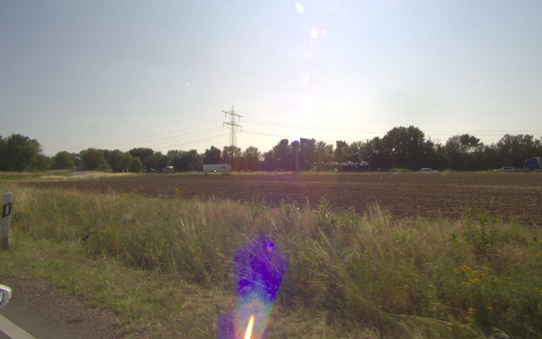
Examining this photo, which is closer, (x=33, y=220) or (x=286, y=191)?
(x=33, y=220)

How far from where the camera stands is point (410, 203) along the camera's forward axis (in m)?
10.7

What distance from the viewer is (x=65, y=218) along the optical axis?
9.61 meters

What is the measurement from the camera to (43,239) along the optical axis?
25.0 feet

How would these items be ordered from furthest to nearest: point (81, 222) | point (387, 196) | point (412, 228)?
1. point (387, 196)
2. point (81, 222)
3. point (412, 228)

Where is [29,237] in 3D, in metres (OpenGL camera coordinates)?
(-6.26, -1.68, -8.06)

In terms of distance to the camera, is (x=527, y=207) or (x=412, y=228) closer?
(x=412, y=228)

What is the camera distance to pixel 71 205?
1063cm

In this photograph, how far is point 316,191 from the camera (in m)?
16.1

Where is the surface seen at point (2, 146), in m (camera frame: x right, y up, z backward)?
(-70.29, 5.79, -81.85)

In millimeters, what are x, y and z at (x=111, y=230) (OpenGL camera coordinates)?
(-3439, -1263, -6640)

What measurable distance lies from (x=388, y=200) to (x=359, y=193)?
117 inches

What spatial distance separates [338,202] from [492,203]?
207 inches

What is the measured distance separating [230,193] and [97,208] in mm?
7044

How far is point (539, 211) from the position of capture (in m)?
8.49

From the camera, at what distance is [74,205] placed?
10.6m

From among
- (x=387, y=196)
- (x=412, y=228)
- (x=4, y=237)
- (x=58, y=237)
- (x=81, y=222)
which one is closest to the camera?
(x=412, y=228)

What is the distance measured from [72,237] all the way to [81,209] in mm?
1638

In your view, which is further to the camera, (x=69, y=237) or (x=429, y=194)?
(x=429, y=194)

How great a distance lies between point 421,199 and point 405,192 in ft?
11.7

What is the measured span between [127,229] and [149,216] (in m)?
1.19

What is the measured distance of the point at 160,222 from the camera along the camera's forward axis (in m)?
6.96

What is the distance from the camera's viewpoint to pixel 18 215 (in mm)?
10166
